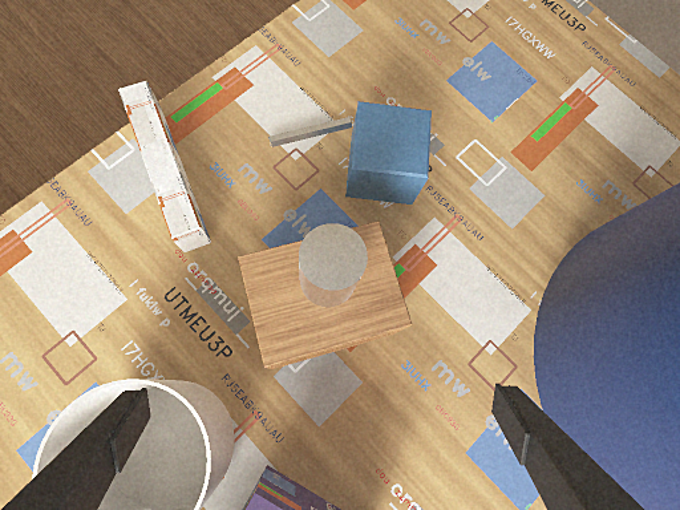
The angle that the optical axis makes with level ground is 74°.
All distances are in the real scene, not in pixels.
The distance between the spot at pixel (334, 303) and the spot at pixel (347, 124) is 5 inches.
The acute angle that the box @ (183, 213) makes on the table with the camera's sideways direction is 67°.
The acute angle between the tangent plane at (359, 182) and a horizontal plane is 90°.
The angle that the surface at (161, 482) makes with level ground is 0°.
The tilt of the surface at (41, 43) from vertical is 90°.
